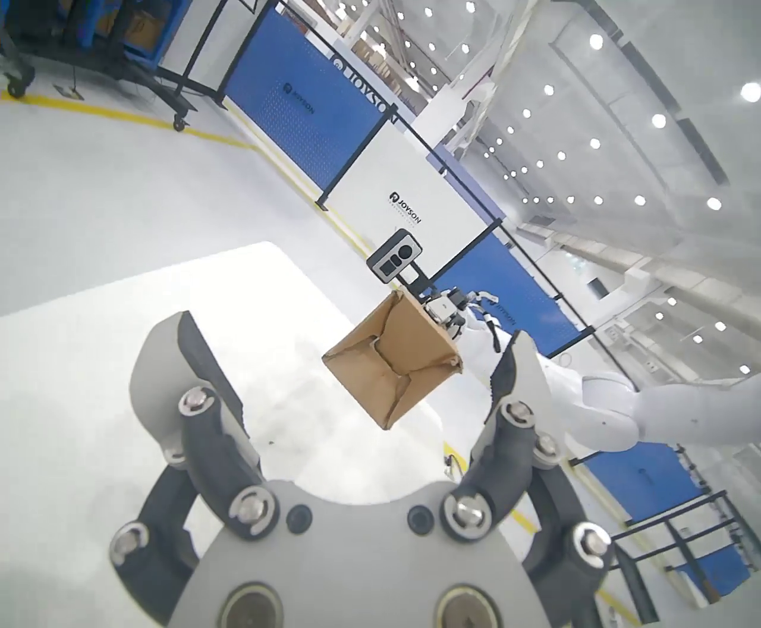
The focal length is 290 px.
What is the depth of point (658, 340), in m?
4.63
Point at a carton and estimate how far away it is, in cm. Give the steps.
Location: (392, 363)
Edges: (353, 397), (436, 323)
Size in the image = sqrt((436 - 353)^2 + (397 - 323)^2) = 111 px
Actual size: about 8.7 cm
Depth = focal length * actual size / size in the image = 290 * 8.7 / 111 = 22.7 cm
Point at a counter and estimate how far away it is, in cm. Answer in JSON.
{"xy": [90, 358], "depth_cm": 25.3}
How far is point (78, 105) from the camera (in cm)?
132.7
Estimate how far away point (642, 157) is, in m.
4.08
